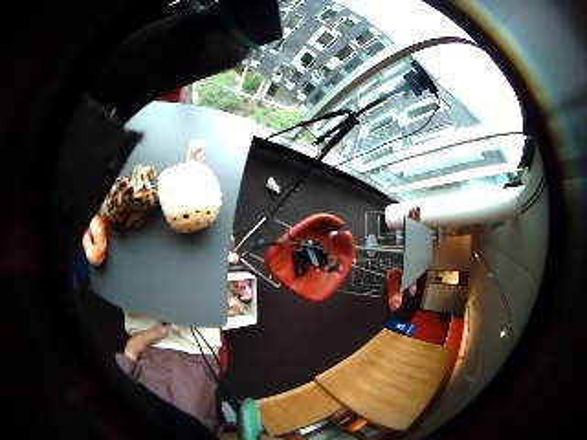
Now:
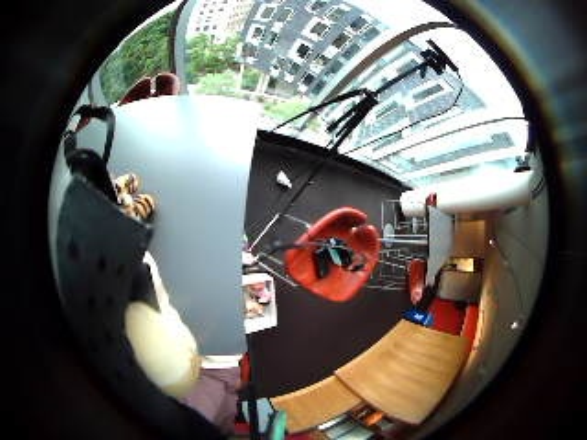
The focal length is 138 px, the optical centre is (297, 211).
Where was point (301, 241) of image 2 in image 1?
[282, 239]
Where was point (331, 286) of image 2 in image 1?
[308, 285]
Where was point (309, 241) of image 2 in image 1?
[289, 240]
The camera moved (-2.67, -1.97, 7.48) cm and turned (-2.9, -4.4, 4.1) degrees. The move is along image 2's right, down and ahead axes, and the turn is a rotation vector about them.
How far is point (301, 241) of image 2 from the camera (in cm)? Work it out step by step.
Same point in image 1: (282, 239)
Lens distortion: small
Corrected for the turn = (282, 239) rotated by (2.9, 4.4, -4.1) degrees = (294, 232)
Parallax in y = 232 - 241 = -9 px, too small to triangulate
Depth by eye ≈ 54.8 cm
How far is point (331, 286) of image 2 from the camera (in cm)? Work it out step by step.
Same point in image 1: (308, 285)
Lens distortion: too large to triangulate
Depth by eye ≈ 65.5 cm
